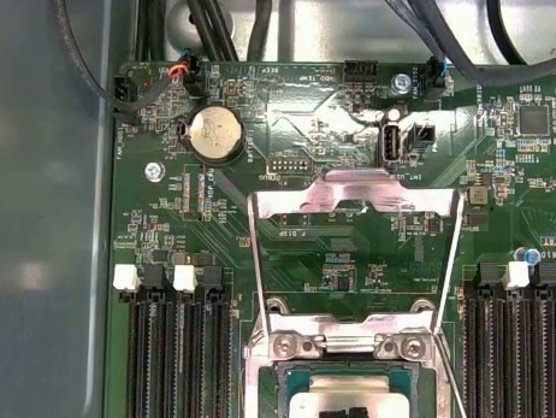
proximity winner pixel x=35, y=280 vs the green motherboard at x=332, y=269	pixel x=35, y=280
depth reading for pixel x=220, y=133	18.1cm
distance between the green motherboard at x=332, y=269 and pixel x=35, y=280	9.7cm
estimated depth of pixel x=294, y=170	18.4cm
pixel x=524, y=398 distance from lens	16.2cm
